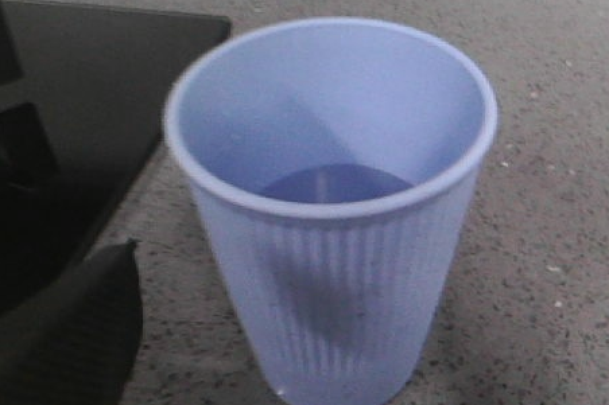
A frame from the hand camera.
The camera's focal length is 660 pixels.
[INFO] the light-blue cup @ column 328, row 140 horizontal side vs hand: Left.
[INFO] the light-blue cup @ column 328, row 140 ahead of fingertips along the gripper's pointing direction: 3.9 in.
